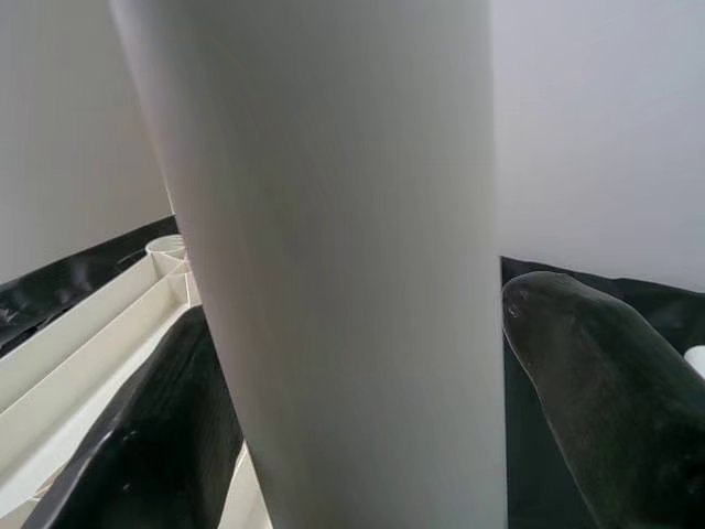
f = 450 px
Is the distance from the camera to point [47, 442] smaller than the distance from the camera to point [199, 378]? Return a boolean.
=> false
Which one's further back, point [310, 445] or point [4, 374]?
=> point [4, 374]
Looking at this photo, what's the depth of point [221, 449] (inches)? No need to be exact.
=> 3
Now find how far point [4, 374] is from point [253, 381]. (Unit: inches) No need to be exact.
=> 14
